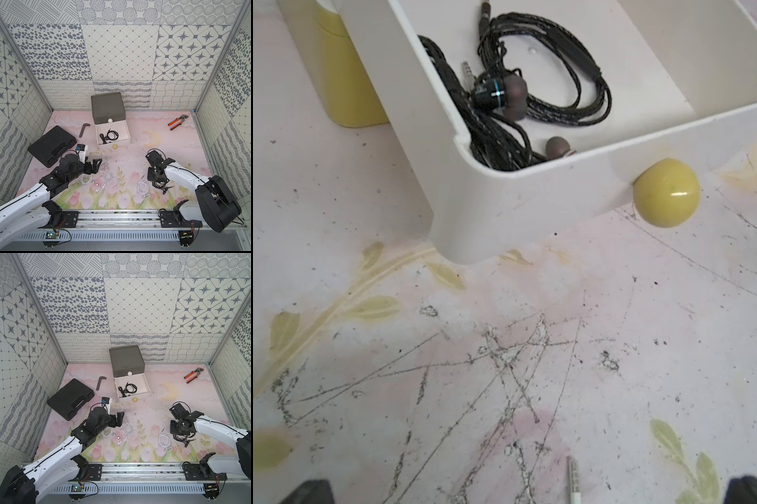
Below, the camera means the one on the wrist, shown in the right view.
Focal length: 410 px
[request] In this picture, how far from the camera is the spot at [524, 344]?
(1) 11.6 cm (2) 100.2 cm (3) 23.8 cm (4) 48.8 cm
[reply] 3
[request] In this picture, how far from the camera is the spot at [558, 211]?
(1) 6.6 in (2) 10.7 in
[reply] 1
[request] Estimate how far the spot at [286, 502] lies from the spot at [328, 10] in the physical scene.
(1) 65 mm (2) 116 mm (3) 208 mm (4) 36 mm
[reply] 3
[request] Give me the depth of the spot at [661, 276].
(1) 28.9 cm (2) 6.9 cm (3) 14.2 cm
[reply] 1
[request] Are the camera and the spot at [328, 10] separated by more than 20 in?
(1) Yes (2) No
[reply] 2
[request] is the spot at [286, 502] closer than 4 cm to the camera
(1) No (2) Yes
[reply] 1
